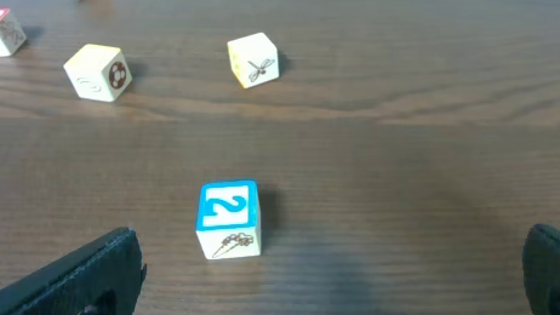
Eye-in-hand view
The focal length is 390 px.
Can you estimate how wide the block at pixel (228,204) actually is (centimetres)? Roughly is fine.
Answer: 3cm.
